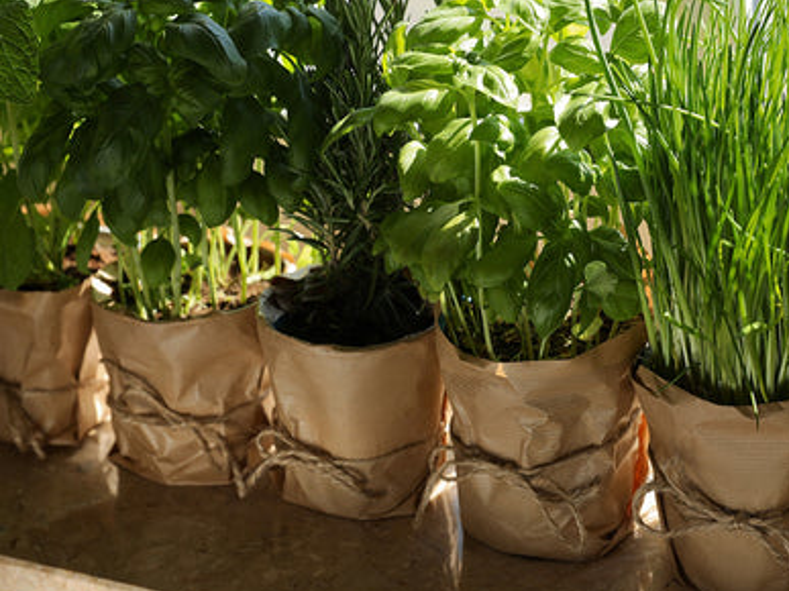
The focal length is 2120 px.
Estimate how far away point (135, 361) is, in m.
1.351
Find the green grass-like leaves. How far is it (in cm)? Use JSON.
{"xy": [757, 168], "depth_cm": 115.3}
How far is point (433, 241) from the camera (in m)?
1.172
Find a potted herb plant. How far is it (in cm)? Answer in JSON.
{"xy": [339, 217], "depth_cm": 130.5}
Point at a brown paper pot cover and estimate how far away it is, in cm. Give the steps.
Pixel: (547, 449)
Endpoints: (533, 363), (563, 557)
Apparent size = sqrt((563 - 533)^2 + (557 - 363)^2) = 196 px
Actual size: about 11.5 cm
Distance = focal length * actual size / apparent size = 2120 * 11.5 / 196 = 124.4 cm
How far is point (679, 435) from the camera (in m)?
1.184
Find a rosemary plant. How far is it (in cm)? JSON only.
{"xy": [357, 92], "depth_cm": 129.0}
